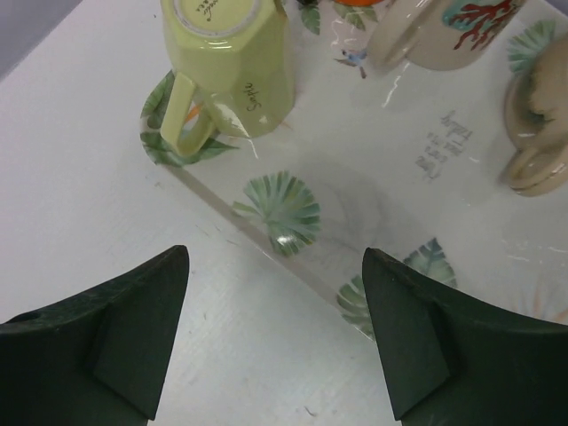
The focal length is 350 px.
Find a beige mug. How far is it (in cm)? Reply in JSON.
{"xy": [537, 97], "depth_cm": 23.4}
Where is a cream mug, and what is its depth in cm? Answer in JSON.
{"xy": [442, 35], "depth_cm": 25.2}
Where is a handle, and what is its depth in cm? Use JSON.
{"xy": [186, 146], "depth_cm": 26.0}
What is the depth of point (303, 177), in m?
0.281
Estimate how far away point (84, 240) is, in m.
0.282
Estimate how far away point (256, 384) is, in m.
0.272
